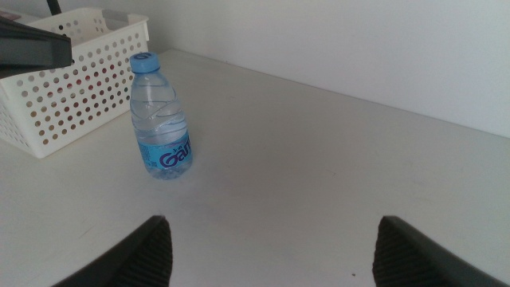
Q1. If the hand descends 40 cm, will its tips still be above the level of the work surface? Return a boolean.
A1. False.

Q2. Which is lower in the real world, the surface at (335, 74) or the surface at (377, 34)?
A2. The surface at (335, 74).

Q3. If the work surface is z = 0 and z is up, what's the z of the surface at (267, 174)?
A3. 0.0 cm.

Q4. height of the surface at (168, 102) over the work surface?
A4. 11.0 cm.

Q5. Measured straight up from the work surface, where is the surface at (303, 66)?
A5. 5.0 cm.

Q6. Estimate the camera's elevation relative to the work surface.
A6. 30.4 cm.

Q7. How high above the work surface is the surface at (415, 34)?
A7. 13.4 cm.

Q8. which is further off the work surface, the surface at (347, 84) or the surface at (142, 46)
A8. The surface at (142, 46).

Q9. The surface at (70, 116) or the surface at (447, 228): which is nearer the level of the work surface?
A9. The surface at (447, 228).

